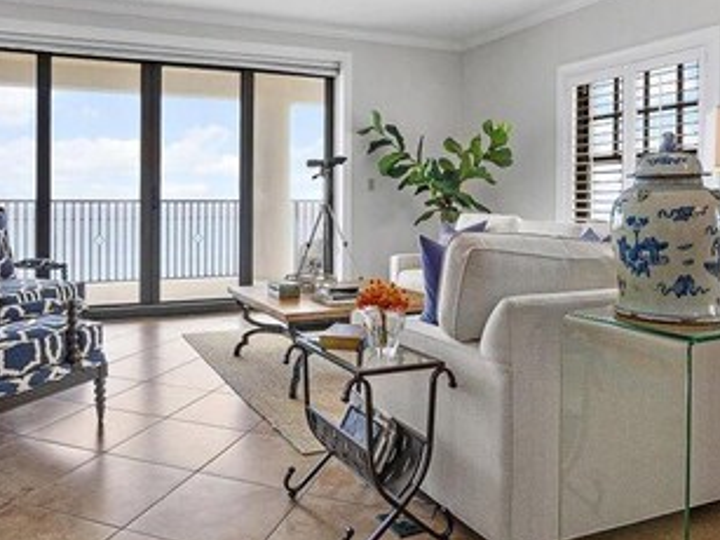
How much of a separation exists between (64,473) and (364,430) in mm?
1178

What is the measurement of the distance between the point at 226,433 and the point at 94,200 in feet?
11.1

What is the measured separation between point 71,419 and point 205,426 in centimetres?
64

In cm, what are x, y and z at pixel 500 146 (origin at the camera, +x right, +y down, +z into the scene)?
(115, -106, 576)

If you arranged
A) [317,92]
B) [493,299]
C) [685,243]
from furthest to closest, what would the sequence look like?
1. [317,92]
2. [493,299]
3. [685,243]

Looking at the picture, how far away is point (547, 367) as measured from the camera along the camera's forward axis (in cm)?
190

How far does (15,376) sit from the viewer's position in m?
2.50

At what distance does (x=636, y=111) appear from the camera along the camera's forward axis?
16.3 ft

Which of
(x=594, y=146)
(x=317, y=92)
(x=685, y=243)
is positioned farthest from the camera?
(x=317, y=92)

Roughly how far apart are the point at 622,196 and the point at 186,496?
5.43ft

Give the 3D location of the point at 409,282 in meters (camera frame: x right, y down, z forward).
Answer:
(0.30, 0.07, 4.61)

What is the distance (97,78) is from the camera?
5.31 m

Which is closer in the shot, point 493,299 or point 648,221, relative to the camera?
point 648,221

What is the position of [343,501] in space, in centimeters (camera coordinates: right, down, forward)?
(-7, 77, 230)

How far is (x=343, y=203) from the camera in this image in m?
6.20

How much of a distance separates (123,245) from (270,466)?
3.74 metres

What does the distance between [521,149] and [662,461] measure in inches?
170

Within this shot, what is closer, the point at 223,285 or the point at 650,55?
the point at 650,55

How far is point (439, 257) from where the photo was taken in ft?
8.12

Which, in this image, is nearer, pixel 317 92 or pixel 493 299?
pixel 493 299

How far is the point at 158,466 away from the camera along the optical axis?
2497 millimetres

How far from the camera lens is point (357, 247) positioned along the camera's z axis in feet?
20.7

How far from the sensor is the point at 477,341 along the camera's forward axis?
1.98m
